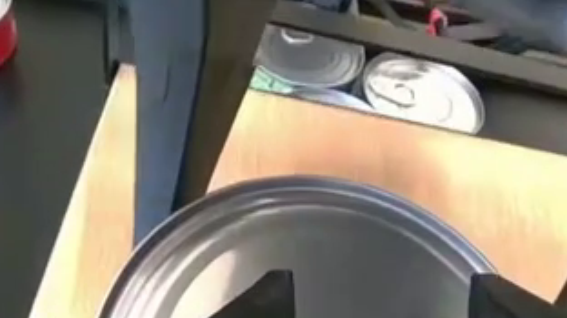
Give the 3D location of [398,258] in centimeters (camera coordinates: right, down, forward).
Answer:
(2.5, 2.2, 12.4)

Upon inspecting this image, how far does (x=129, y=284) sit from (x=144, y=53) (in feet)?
0.150

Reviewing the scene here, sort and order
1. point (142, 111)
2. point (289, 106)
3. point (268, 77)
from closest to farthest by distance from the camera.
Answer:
point (142, 111) < point (289, 106) < point (268, 77)

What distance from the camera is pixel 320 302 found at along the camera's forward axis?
0.394ft

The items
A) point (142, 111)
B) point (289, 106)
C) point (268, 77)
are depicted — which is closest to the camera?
point (142, 111)

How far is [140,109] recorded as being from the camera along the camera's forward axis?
10.2 centimetres

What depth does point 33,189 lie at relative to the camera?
29.9 cm

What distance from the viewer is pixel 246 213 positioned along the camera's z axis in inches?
4.86

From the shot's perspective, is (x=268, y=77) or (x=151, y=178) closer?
(x=151, y=178)

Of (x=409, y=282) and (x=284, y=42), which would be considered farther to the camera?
(x=284, y=42)

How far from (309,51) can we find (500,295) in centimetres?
30.2

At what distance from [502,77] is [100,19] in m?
0.273

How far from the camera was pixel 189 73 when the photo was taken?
0.097 m

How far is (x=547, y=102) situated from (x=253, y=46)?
1.204 ft

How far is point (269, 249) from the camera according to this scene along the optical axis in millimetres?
123

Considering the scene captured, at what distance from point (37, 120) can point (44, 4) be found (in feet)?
0.310

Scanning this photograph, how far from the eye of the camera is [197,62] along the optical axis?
96 millimetres

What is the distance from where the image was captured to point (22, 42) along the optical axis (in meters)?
0.356

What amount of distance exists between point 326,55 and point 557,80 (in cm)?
18.1

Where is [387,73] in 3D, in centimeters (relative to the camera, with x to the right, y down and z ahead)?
(6.7, -5.4, 37.2)

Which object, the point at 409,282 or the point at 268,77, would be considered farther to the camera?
the point at 268,77

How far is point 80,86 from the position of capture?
346 mm

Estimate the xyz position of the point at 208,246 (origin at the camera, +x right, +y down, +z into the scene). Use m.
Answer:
(-0.015, 0.018, 0.120)
